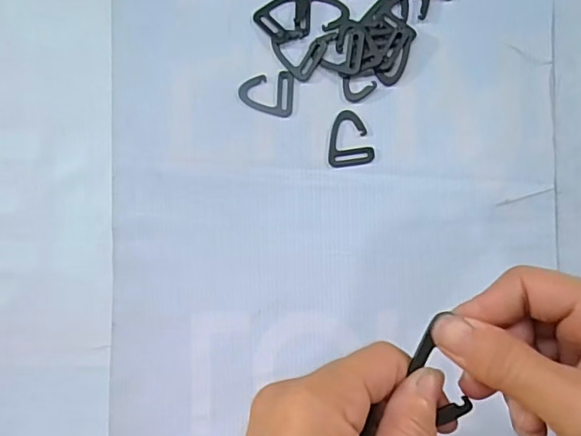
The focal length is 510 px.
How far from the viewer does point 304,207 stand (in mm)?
415

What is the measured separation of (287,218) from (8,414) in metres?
0.278

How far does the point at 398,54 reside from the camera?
1.328 feet

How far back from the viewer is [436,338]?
7.67 inches

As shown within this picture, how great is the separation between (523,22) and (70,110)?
14.81 inches

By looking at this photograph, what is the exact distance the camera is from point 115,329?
0.421 m

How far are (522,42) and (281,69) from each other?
0.632ft

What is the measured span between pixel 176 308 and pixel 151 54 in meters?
0.212

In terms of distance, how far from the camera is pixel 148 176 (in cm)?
42.7

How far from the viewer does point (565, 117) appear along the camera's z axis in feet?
1.305

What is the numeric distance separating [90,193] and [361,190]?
222 millimetres

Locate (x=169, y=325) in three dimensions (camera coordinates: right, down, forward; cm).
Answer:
(-9.7, 8.5, 41.3)

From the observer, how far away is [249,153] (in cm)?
42.2

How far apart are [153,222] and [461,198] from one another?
249 millimetres

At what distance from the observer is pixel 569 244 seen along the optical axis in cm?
39.2

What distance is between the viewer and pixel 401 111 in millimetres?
410

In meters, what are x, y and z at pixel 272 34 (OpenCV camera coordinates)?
(-0.014, -0.149, 0.418)

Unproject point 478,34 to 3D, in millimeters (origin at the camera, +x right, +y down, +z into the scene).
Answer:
(151, -147, 407)
